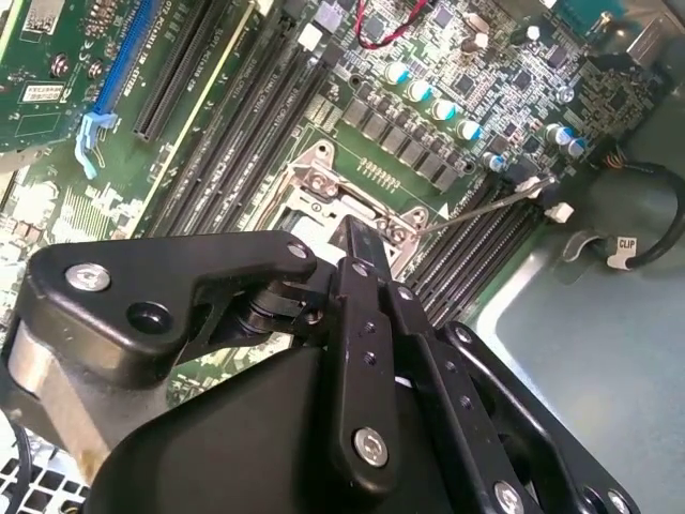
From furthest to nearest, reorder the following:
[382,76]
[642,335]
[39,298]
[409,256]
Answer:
[409,256] → [382,76] → [642,335] → [39,298]

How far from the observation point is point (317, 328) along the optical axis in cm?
10.6

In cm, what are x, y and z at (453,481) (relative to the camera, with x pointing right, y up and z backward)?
(1.8, -3.7, -7.0)

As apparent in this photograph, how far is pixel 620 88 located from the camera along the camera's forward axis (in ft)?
0.630

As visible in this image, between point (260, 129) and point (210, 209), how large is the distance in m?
0.044

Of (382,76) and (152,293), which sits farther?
(382,76)

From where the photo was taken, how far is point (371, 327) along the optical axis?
0.093m

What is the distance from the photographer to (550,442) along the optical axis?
9.0 cm

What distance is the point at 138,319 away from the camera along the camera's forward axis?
67 mm

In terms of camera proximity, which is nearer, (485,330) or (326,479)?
(326,479)

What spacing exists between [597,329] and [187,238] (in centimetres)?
16.4

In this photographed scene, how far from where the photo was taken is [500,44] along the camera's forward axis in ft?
0.592

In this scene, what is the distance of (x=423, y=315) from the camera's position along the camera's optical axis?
4.55 inches

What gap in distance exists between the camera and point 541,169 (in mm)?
203

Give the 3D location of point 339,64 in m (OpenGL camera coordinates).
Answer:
(-0.001, 0.081, -0.178)

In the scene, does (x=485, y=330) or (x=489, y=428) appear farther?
(x=485, y=330)

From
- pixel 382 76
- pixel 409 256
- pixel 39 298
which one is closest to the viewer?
pixel 39 298

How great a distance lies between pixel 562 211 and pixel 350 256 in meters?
0.120

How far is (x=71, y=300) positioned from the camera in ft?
0.199

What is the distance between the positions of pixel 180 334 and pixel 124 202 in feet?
0.493

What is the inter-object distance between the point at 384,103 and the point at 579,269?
0.118m

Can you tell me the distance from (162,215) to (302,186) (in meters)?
0.065

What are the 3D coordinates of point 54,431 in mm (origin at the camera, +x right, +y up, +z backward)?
(-47, -28, -68)
